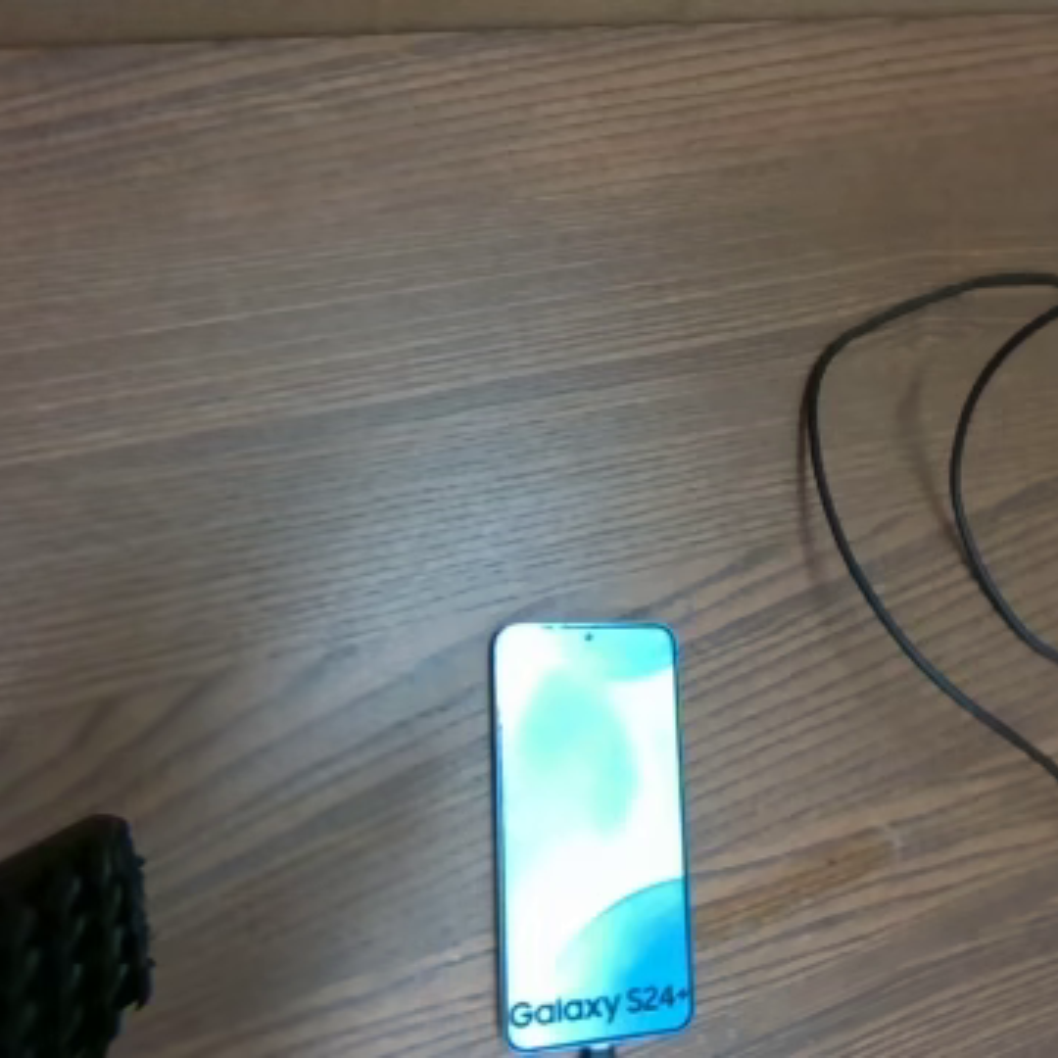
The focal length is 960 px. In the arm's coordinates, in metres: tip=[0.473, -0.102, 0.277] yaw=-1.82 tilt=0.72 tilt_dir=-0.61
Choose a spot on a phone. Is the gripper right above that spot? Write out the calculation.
Phone: at (586, 677)
Where the gripper would land: (375, 765)
Offset right in the picture ≈ 0.079 m
Offset up in the picture ≈ 0.035 m
Picture right, in the arm's axes = (cos(yaw), sin(yaw)) = (cos(-1.82), sin(-1.82)) = (-0.247, -0.969)
Picture up, in the arm's axes = (-sin(yaw), cos(yaw)) = (0.969, -0.247)
Move = offset right × picture right + offset up × picture up = 0.079 × (-0.247, -0.969) + 0.035 × (0.969, -0.247) = (0.014, -0.085) m
New position = tip + move = (0.473, -0.102) + (0.014, -0.085) = (0.487, -0.187) m
Length of the move = √(0.014² + (-0.085)²) = 0.086 m
Lined up (within 0.02 m)? 0.086 ≥ 0.02, so no
